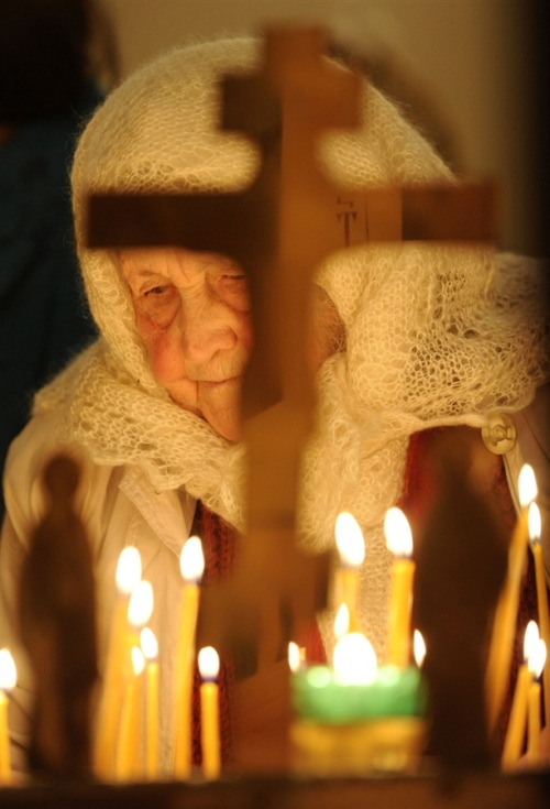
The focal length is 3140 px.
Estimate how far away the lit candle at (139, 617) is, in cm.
188.1
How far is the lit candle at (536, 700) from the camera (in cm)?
186.3
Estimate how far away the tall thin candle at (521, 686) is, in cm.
184.5
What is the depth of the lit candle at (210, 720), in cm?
182.4
